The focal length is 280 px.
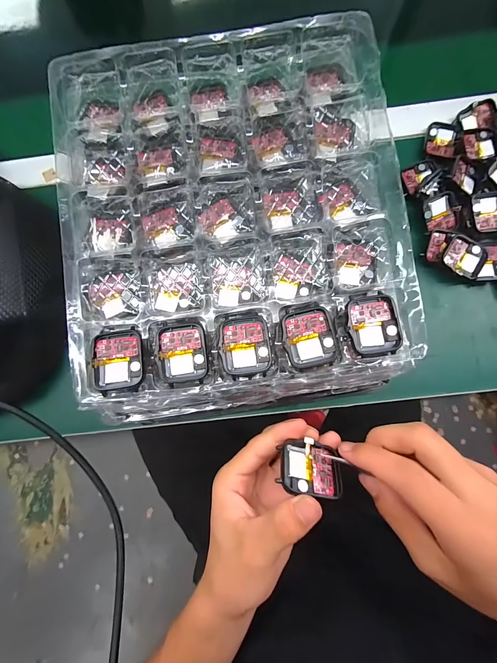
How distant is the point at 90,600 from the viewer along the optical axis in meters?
0.912

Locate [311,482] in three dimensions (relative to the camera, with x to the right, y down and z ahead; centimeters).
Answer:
(4.3, 10.4, 19.3)

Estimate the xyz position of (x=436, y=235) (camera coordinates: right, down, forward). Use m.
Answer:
(0.204, -0.104, 0.301)

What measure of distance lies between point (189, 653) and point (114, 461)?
87.6 cm

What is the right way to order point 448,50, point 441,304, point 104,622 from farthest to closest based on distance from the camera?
point 104,622 → point 448,50 → point 441,304

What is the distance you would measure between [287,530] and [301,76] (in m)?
0.349

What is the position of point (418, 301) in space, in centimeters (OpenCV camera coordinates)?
(12.4, -2.2, 20.5)

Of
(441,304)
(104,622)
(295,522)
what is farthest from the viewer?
(104,622)

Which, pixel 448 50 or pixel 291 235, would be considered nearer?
pixel 291 235

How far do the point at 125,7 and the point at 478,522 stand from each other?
49.17 inches

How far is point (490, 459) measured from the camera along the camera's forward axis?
98.6cm

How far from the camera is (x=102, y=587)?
0.924 meters

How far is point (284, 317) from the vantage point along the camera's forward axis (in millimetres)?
215

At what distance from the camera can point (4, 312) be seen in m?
0.262

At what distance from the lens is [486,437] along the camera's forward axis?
993 millimetres

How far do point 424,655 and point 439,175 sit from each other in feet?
1.406

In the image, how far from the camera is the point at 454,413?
99.8 cm

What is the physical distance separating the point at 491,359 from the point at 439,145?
0.815 feet

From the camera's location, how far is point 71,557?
3.089ft

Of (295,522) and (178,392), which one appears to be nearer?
(295,522)

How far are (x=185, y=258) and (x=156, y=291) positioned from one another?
1.41 inches

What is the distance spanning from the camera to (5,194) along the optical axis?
277mm

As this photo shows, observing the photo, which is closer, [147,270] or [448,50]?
[147,270]
